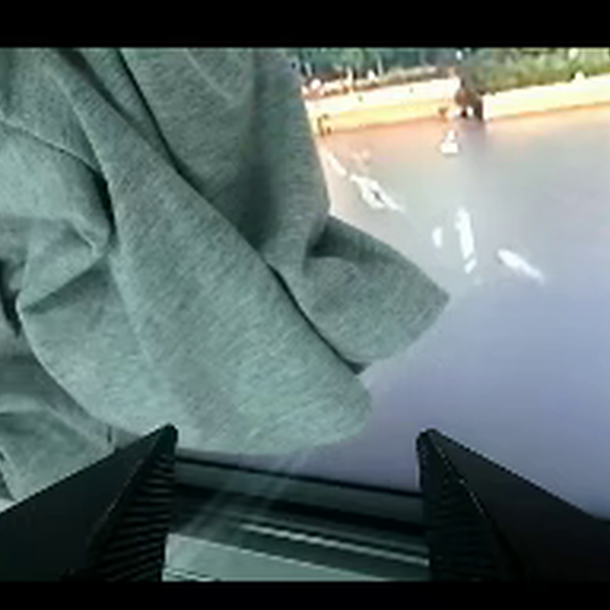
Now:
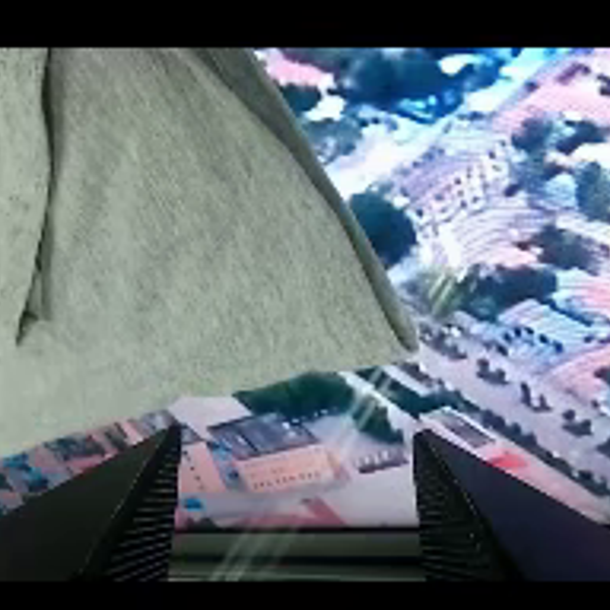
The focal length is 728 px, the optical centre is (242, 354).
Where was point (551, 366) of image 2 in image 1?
out of view
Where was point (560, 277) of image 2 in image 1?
out of view
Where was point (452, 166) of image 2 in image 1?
out of view
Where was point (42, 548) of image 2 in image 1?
on the gripper
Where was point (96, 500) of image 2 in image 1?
on the gripper
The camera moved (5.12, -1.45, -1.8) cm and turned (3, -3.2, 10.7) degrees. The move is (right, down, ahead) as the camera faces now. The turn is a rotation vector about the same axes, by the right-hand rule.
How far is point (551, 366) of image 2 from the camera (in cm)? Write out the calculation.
Match in image 1: out of view, so can't triangulate
Estimated depth: about 21.2 cm
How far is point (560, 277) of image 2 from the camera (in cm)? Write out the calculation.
Match in image 1: out of view, so can't triangulate
Estimated depth: about 19.8 cm
